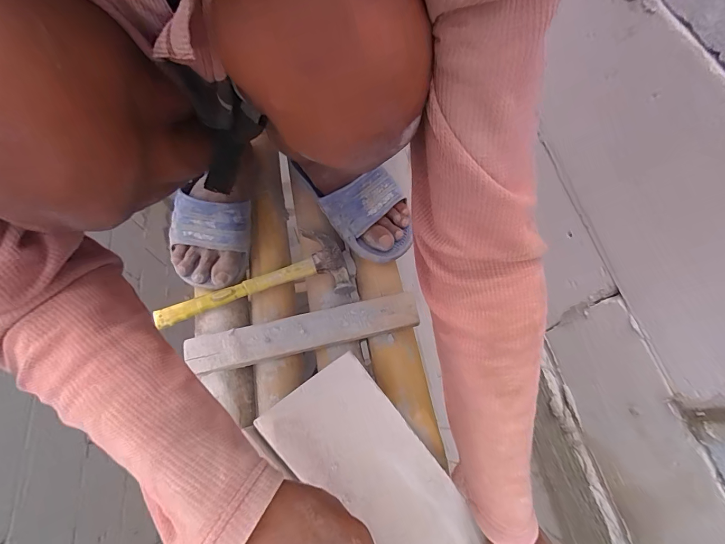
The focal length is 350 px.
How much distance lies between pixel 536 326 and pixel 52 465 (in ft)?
3.70

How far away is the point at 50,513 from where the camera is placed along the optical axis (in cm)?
83.0

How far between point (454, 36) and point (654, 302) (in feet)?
1.19

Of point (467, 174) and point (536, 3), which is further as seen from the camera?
point (467, 174)

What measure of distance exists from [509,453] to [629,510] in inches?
13.22

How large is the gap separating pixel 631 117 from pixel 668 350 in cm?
23.9

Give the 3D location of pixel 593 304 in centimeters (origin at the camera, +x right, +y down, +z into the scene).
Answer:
(29.6, 4.2, 45.4)

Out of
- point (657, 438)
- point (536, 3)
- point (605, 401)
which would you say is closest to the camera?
point (536, 3)

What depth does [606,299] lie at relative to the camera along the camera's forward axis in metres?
0.43

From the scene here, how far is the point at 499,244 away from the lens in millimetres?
219

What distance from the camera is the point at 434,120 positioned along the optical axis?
7.42 inches

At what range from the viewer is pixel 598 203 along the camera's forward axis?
1.382 ft

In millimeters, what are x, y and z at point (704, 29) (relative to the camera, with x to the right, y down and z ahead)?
(275, -195, 285)

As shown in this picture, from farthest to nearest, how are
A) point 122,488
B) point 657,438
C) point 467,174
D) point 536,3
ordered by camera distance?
point 122,488
point 657,438
point 467,174
point 536,3

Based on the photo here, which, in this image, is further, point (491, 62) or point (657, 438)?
point (657, 438)

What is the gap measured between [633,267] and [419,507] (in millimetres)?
337

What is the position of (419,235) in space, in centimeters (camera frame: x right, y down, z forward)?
(4.1, -2.6, 25.4)

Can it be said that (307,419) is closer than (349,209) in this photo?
Yes

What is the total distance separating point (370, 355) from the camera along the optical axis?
1.575 feet

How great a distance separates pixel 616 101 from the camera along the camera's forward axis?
373 millimetres

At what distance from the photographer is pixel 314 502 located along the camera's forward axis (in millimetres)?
201

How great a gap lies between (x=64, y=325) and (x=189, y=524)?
0.14 m

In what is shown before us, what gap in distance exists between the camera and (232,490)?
0.19 metres
